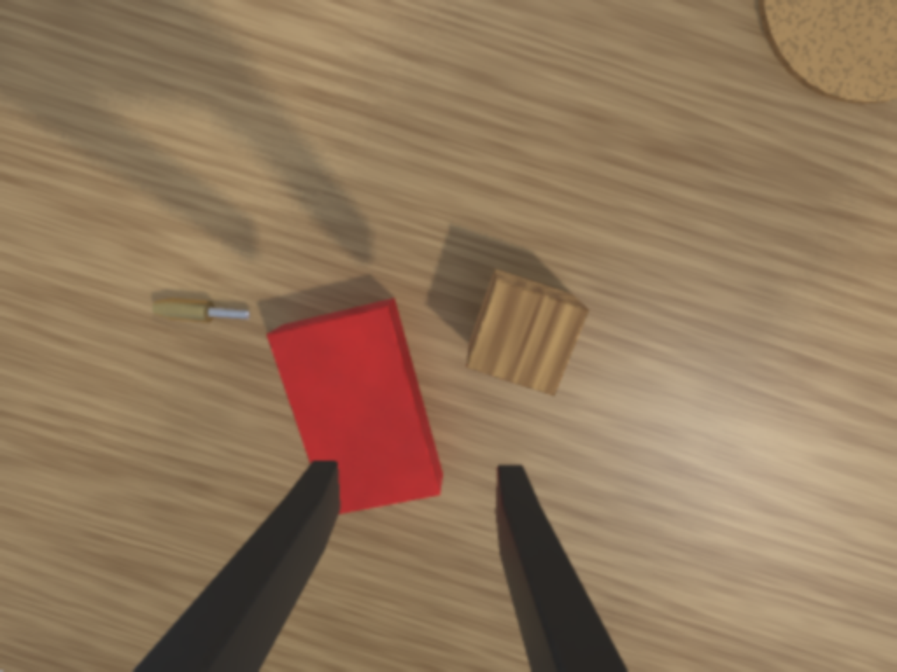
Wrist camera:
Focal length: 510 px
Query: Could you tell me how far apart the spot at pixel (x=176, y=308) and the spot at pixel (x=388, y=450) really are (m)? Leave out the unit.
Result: 0.109
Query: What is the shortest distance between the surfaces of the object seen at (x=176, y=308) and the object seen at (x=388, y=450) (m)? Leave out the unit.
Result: 0.013
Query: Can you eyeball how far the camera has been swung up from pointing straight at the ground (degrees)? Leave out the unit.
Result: 15
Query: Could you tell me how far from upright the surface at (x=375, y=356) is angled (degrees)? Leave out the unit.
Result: 90
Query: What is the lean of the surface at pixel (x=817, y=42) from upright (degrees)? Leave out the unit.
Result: 90
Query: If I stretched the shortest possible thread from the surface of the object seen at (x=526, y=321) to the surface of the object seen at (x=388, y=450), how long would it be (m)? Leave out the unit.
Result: 0.026
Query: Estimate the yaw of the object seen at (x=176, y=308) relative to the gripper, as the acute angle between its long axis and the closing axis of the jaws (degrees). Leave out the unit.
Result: 3
